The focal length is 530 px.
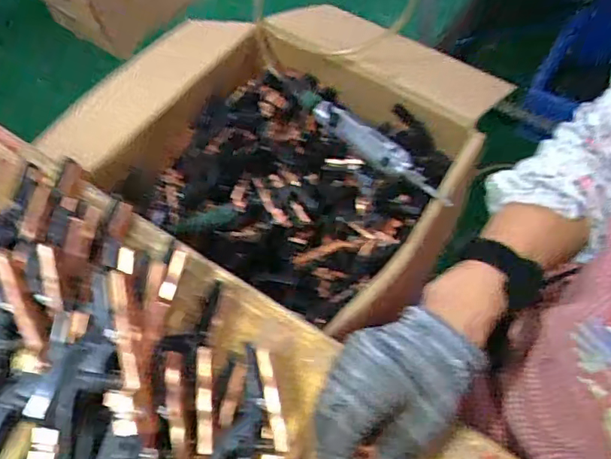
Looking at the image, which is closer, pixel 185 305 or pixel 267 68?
pixel 185 305

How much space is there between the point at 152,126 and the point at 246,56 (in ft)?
0.52

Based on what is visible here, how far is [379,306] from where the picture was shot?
1.771ft

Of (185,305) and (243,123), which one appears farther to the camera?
(243,123)

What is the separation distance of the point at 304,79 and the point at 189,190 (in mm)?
223

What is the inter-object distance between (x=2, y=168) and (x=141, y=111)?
344 millimetres

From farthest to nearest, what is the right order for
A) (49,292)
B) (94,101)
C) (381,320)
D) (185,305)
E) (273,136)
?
(94,101)
(273,136)
(381,320)
(185,305)
(49,292)

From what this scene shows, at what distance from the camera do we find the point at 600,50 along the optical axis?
134.0 cm

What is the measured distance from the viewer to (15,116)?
1.95 metres

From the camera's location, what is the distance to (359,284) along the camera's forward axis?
666mm

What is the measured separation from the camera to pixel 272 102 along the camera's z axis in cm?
73.4

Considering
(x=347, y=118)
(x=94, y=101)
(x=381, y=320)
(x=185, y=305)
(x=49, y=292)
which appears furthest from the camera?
(x=94, y=101)

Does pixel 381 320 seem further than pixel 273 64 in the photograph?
No

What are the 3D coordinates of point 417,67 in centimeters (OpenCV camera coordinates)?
(14.9, -21.5, 69.8)

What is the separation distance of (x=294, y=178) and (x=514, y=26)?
3.700ft

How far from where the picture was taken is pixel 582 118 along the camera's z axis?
388mm

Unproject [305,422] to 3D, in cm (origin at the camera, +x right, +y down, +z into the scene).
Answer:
(0.0, 14.1, 38.3)

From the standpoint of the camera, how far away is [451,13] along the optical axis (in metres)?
1.36

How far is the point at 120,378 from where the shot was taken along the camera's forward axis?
1.008 ft

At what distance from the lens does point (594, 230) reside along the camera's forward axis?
0.37 m

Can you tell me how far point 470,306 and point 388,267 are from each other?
0.20 meters

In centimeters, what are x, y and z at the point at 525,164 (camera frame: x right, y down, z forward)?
(16.2, -4.8, 38.7)

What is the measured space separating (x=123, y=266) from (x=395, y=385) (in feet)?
0.70
